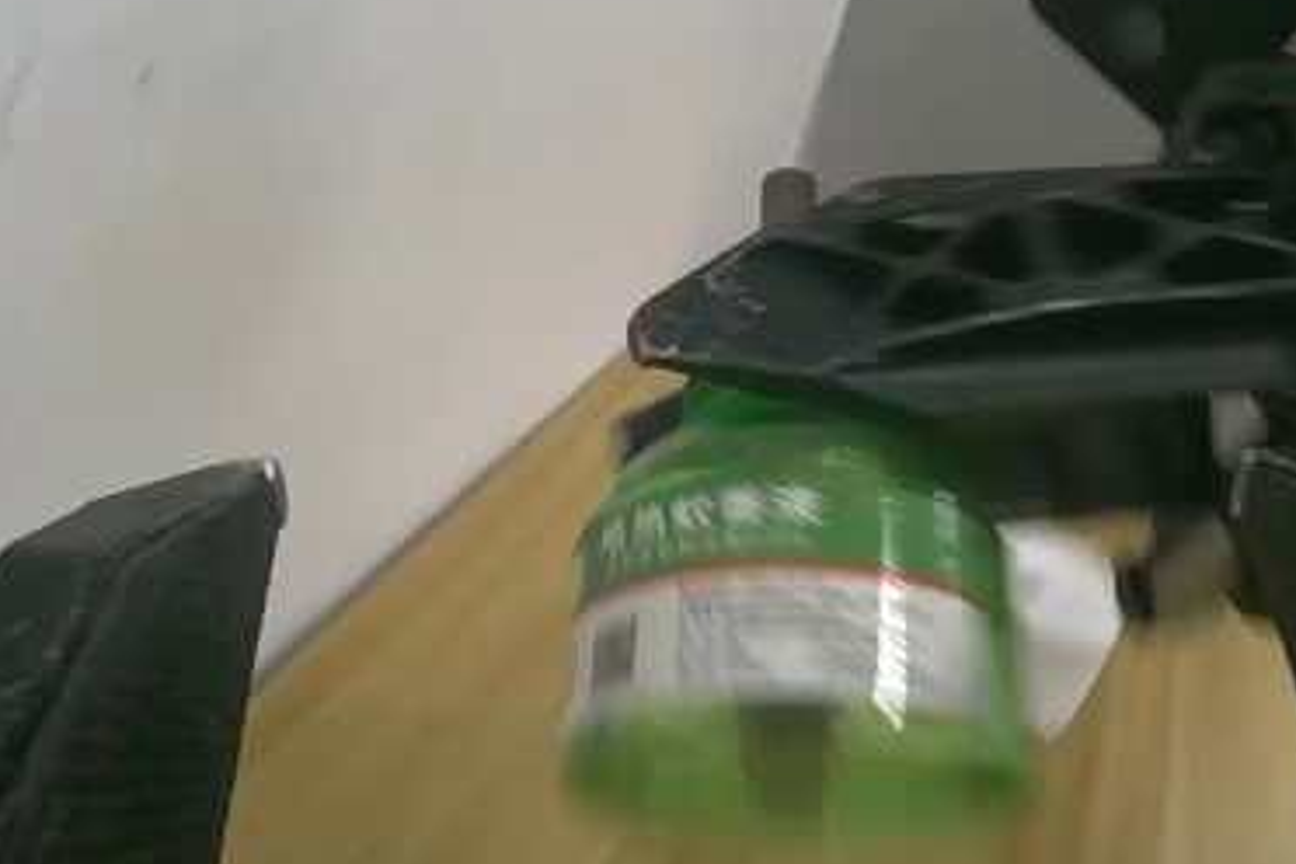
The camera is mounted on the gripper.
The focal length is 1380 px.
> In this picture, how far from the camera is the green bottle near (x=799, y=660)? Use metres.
0.110
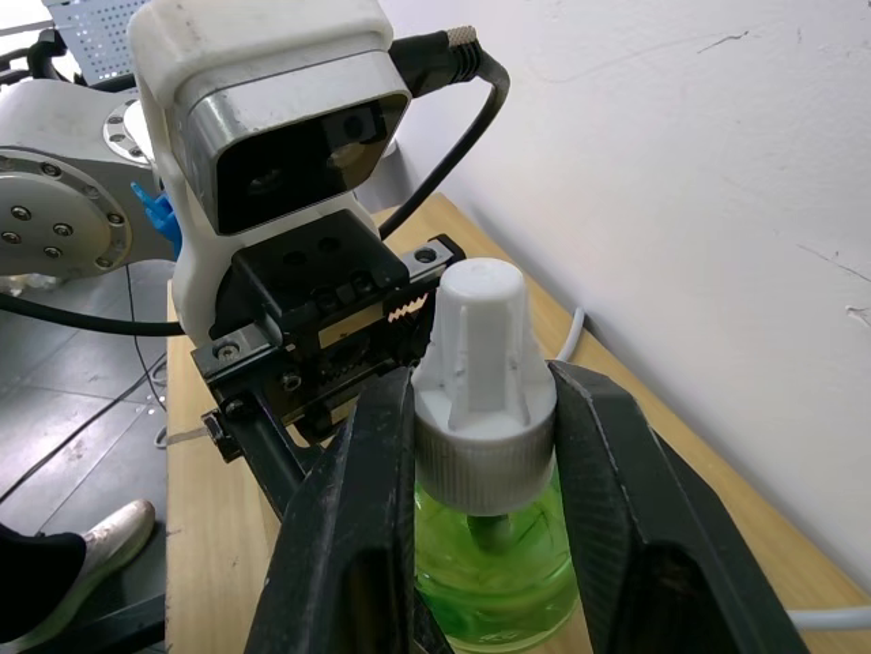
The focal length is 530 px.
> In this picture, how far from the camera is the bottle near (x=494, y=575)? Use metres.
0.106
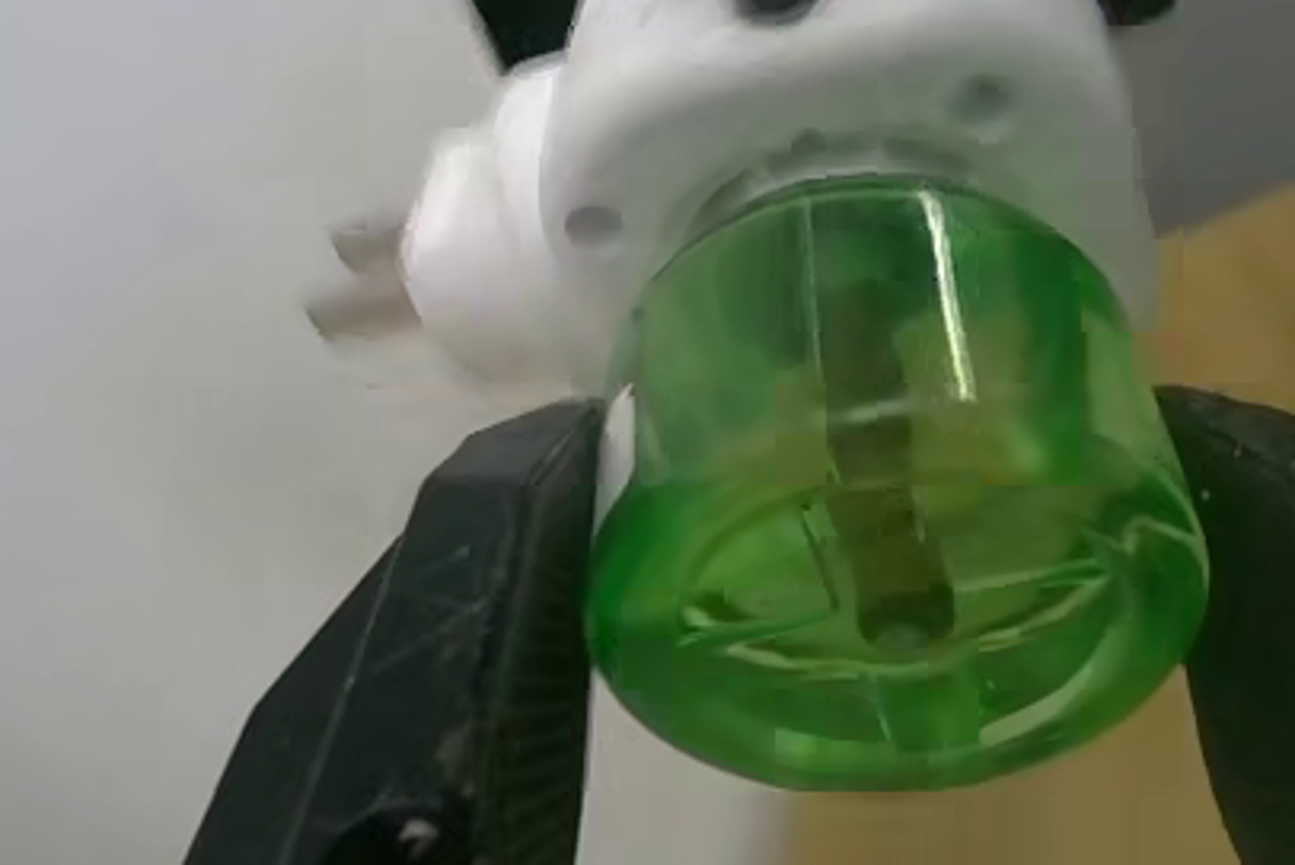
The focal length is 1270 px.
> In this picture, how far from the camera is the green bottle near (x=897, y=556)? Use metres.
0.079
